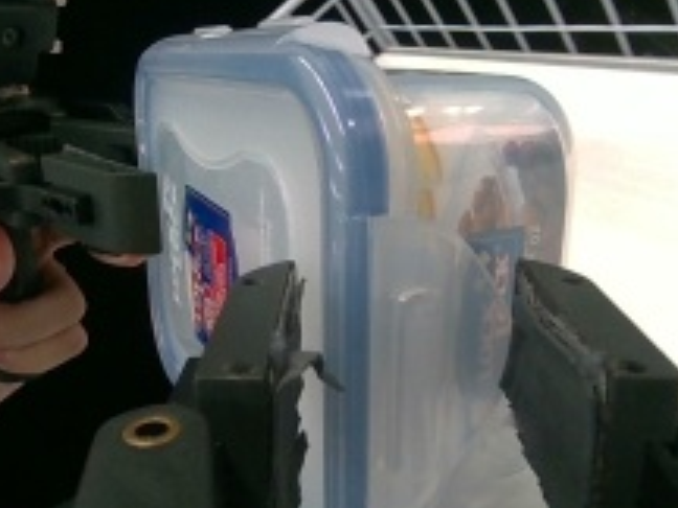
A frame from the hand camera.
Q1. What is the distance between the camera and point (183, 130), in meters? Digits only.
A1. 0.179

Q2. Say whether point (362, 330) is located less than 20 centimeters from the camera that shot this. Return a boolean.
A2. True

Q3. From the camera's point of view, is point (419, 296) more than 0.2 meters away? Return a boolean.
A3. False

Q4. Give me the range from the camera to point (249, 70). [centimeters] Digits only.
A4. 12.7

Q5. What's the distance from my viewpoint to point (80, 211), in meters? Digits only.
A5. 0.198

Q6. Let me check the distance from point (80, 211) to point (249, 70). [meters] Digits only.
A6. 0.095

